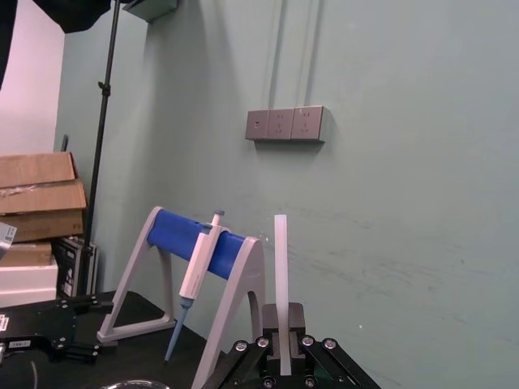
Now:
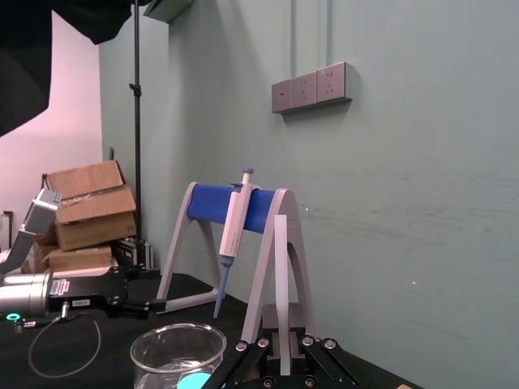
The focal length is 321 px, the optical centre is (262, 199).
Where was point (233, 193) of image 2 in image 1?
[201, 234]
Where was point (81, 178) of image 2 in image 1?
[27, 167]
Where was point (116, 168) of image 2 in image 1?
[69, 160]
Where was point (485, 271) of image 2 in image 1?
[425, 326]
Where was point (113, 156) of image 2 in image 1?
[67, 145]
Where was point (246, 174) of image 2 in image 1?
[216, 215]
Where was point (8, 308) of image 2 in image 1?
out of view
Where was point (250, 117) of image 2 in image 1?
[221, 136]
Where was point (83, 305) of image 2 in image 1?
[21, 347]
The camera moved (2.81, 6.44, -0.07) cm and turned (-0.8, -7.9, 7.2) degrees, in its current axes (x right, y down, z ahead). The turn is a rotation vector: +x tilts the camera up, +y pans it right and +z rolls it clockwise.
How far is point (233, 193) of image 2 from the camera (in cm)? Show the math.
In image 1: (201, 234)
Lens distortion: small
Corrected for the turn = (201, 234) rotated by (0.8, 7.9, -7.2) degrees = (250, 233)
Shift in y = 233 - 193 = 40 px
Pixels from centre = 233 - 199 = 34 px
Depth = (focal length × move down - pixels from centre × move ahead) / shift = (321 × 6.44 - 34 × (-0.07)) / 40 = (2067.24 - (-2.38)) / 40 = 2069.62 / 40 = 51.7 cm
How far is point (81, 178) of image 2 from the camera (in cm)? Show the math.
In image 1: (27, 167)
Lens distortion: small
Corrected for the turn = (27, 167) rotated by (0.8, 7.9, -7.2) degrees = (87, 190)
Shift in y = 190 - 178 = 12 px
Pixels from centre = 190 - 199 = -9 px
Depth = (focal length × move down - pixels from centre × move ahead) / shift = (321 × 6.44 - (-9) × (-0.07)) / 12 = (2067.24 - 0.63) / 12 = 2066.61 / 12 = 172.2 cm
